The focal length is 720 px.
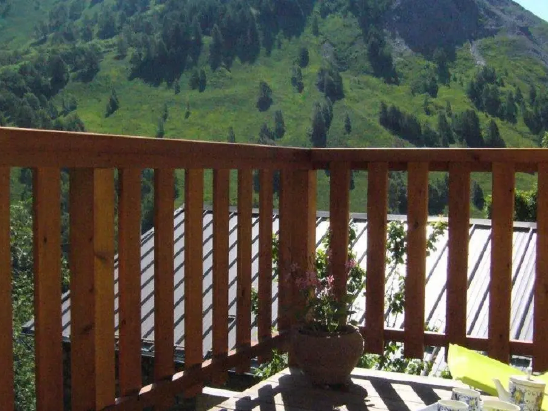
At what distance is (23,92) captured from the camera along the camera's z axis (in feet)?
184

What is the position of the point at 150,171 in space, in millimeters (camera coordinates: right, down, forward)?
(-456, -126, 2712)

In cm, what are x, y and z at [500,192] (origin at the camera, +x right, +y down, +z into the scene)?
(103, -6, 324)

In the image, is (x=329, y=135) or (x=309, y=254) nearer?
(x=309, y=254)

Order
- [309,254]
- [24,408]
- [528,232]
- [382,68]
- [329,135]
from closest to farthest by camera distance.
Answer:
[309,254]
[528,232]
[24,408]
[329,135]
[382,68]

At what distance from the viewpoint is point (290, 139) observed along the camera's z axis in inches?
2233

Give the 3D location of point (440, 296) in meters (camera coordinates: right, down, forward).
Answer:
(2.08, 1.13, 8.97)

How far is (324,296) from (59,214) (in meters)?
1.51

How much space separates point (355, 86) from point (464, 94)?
976 cm

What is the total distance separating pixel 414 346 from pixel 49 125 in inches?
1960

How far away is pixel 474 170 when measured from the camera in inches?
131

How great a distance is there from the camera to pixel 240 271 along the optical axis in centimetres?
328

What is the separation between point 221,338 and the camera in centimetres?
319

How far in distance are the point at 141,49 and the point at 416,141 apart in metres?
27.4

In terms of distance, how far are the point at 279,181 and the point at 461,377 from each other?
1400mm

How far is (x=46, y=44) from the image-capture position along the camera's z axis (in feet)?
226

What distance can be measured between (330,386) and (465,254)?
0.88 meters

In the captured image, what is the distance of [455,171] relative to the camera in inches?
131

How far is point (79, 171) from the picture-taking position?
2.28 meters

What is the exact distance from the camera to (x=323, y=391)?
3212 millimetres

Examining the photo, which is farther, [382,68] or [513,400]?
[382,68]

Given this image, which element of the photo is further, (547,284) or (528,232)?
(528,232)

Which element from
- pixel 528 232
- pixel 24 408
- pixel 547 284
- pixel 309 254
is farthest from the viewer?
pixel 24 408
